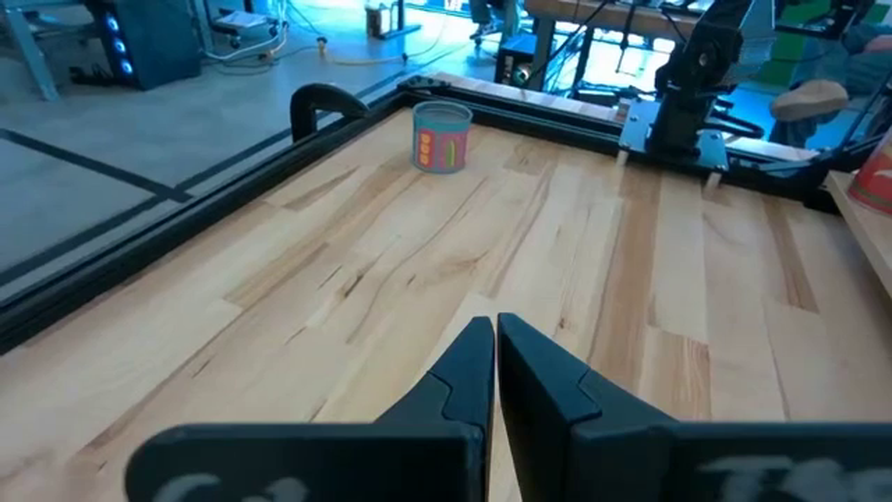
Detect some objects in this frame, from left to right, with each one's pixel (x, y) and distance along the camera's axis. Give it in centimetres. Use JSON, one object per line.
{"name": "black computer tower", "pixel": [147, 43], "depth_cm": 280.3}
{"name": "blue tin can", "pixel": [441, 128], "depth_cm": 47.2}
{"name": "black computer tower", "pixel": [514, 57], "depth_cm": 249.6}

